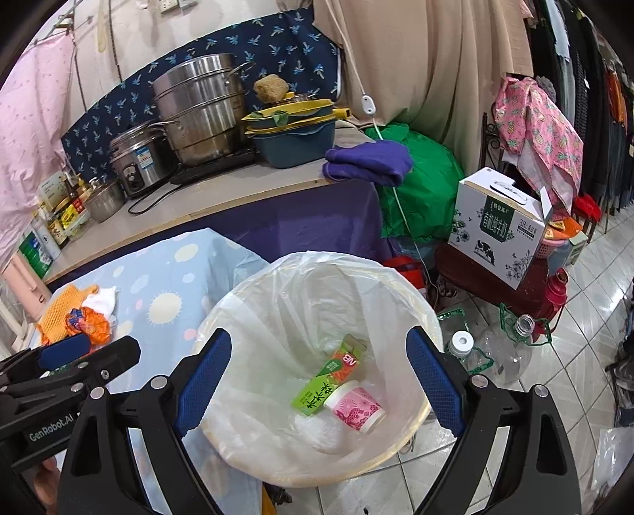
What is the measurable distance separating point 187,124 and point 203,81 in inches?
5.31

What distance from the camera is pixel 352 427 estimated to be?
0.330 meters

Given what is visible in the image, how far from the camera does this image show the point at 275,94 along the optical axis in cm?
61.2

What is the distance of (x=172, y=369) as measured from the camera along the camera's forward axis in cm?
24.7

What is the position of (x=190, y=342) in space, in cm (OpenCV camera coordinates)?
(-16.8, 9.9, 27.9)

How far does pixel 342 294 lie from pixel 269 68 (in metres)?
0.936

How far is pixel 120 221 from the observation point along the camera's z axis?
590 mm

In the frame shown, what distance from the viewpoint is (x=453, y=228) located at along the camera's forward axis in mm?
654

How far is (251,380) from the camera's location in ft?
1.010

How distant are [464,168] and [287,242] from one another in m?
0.784

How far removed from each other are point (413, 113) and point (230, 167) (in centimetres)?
71.1

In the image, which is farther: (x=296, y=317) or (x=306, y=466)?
(x=296, y=317)

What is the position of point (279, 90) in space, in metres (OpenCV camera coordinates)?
(-0.122, -0.544, 0.609)

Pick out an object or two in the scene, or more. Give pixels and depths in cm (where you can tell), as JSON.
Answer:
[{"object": "clear bag", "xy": [246, 313]}, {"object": "pink paper cup", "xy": [357, 408], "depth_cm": 34.0}, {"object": "green carton", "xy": [329, 376], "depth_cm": 36.4}, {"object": "white carton box", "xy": [503, 226], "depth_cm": 49.4}]

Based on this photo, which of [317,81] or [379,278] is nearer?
[379,278]

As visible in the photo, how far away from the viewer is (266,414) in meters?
0.309

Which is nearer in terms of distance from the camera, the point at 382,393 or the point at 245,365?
the point at 245,365

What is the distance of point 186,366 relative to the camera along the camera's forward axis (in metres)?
0.080
